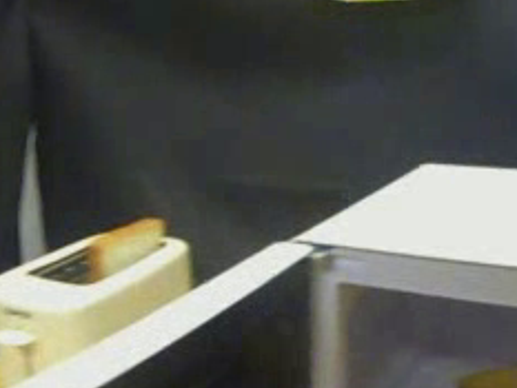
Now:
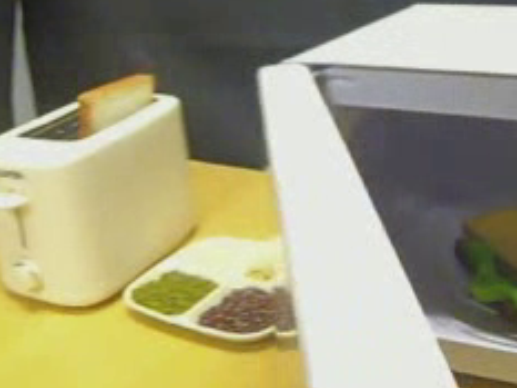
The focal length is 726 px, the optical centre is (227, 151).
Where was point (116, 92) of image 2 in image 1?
[127, 236]
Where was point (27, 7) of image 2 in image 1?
[41, 130]
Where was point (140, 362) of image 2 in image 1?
out of view
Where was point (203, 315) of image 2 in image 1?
out of view
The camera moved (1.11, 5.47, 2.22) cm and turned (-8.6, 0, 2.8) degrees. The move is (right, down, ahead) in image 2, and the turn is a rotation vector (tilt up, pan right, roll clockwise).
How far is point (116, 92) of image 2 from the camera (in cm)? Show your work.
In image 1: (127, 236)
Lens distortion: too large to triangulate
Depth ≈ 69.9 cm
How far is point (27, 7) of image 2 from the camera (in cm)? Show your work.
In image 1: (41, 130)
Lens distortion: too large to triangulate
Depth ≈ 119.3 cm
